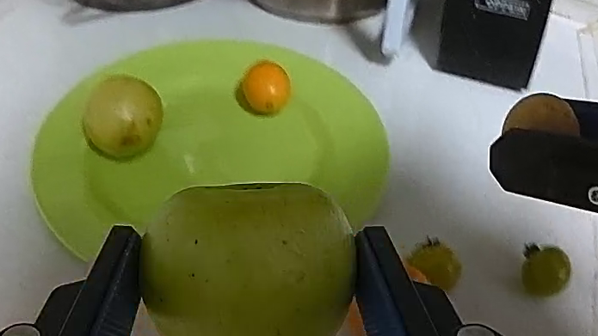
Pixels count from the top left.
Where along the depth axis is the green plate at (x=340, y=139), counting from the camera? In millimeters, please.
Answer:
Close to 331 millimeters.
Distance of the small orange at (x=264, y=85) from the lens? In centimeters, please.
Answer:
34.9 centimeters or so.
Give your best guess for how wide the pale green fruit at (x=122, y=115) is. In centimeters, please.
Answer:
4.8 centimeters, roughly.
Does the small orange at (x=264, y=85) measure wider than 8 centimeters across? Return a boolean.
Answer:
False
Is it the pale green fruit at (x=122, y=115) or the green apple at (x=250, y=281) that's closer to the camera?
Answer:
The green apple is nearer.
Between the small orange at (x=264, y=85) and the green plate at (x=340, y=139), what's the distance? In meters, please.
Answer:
It comes to 0.061 meters.
